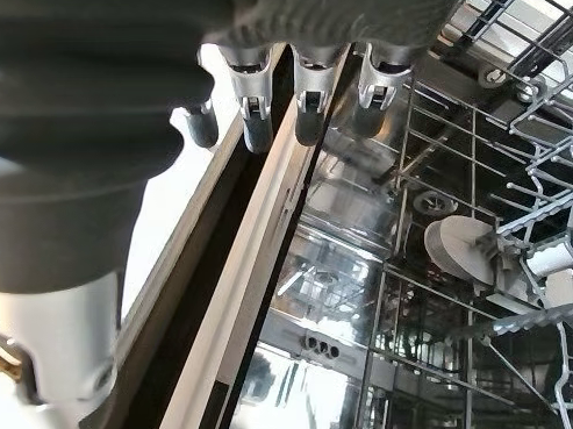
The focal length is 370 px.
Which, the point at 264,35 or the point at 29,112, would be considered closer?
the point at 29,112

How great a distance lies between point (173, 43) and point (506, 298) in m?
0.295

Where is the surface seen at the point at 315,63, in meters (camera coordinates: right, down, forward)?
(0.010, -0.052, 0.134)

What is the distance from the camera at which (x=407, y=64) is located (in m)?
0.117

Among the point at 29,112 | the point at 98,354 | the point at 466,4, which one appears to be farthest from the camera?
the point at 466,4

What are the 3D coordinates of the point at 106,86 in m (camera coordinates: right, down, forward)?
(-0.024, -0.017, 0.049)

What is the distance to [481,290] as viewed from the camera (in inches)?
10.90

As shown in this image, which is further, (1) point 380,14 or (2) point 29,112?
(1) point 380,14

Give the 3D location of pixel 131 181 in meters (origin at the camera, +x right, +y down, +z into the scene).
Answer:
(-0.024, -0.005, 0.056)

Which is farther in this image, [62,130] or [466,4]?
[466,4]

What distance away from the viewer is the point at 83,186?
0.164ft

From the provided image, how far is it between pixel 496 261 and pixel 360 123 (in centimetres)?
18.4

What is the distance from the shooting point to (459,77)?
423 millimetres

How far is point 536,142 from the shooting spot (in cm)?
35.5

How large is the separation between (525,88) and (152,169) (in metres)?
0.465

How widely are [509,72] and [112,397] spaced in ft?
1.551

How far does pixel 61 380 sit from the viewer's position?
0.201ft

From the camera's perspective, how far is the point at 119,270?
0.206 feet

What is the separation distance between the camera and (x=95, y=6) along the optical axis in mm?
44

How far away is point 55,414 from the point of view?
64mm

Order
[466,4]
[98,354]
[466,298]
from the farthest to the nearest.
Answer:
[466,4], [466,298], [98,354]

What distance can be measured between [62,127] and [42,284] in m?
0.024

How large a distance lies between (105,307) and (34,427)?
2.9cm
